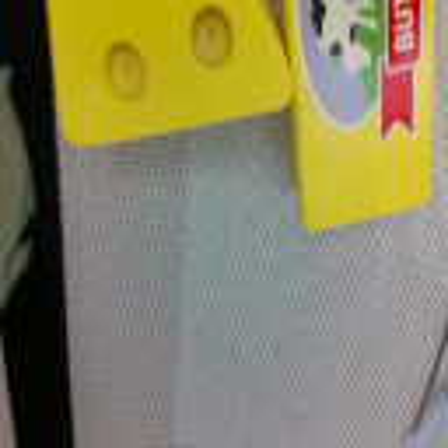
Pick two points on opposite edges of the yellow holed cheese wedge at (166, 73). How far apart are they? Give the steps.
Actual span: about 4.6 cm
Opposite edges: (54, 73), (288, 73)
Apparent span = 288 - 54 = 234 px
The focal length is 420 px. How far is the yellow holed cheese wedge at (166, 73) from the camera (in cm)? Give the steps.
Depth = focal length * actual span / apparent span = 420 * 4.6 / 234 = 8.3 cm
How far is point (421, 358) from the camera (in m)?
0.150
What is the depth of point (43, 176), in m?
0.120
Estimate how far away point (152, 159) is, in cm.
12.2
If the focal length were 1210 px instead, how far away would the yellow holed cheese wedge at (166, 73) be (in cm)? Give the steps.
Depth = focal length * actual span / apparent span = 1210 * 4.6 / 234 = 23.8 cm
